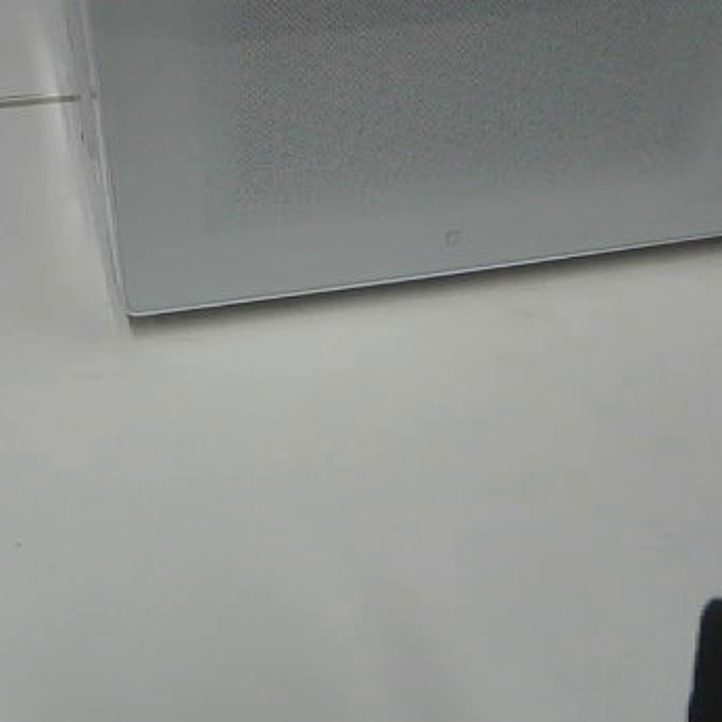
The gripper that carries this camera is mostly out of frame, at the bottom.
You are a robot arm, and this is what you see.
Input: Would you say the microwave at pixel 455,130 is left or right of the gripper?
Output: Right
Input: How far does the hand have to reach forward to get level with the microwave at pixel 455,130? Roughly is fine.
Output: Around 41 cm
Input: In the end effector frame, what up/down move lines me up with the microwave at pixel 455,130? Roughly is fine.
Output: Up by 4 cm
